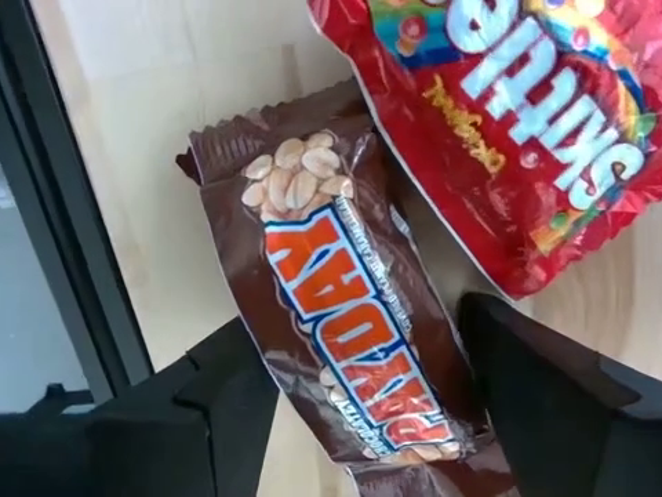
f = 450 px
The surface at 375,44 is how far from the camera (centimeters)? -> approx. 6.4 centimeters
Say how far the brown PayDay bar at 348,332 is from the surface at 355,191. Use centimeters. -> approx. 2.5 centimeters
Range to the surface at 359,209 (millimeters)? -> approx. 71 millimeters
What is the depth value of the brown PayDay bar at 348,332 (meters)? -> approx. 0.078 meters
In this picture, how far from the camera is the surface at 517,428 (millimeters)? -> approx. 82 millimeters
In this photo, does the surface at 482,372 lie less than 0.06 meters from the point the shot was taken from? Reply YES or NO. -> NO
